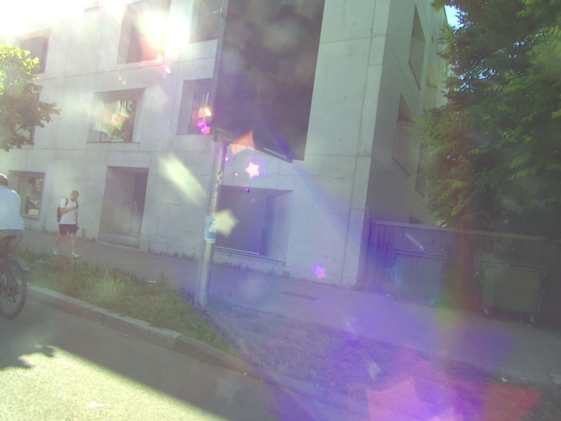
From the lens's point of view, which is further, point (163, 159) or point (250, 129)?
point (163, 159)

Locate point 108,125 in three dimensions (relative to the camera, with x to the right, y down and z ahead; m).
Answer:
(-8.30, -3.92, 18.63)

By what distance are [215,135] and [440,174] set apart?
15.9 feet

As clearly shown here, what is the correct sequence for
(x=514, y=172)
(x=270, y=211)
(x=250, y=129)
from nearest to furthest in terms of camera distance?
(x=250, y=129) → (x=514, y=172) → (x=270, y=211)

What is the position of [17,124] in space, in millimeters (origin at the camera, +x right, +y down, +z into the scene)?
(-6566, -2059, 9572)

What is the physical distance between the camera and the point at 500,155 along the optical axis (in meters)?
7.28

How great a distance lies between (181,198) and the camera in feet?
45.2

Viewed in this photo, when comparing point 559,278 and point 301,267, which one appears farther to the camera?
point 301,267

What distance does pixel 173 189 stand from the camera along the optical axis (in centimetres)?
1405

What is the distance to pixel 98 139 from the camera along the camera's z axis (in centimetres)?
1697

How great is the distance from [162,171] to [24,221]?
9591mm

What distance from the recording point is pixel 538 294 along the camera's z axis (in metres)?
8.39

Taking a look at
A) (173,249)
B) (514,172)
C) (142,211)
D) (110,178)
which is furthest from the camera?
(142,211)

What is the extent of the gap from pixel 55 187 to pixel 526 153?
17887mm

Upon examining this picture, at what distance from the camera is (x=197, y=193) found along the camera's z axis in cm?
1348

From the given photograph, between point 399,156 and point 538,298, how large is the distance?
8103mm

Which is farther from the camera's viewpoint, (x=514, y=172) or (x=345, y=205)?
(x=345, y=205)

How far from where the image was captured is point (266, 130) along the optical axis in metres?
6.31

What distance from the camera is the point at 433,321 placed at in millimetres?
7617

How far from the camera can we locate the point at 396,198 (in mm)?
14019

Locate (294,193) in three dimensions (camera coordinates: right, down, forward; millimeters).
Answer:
(392, -485, 11742)

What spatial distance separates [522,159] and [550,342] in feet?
10.5

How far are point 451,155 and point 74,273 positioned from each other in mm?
7726
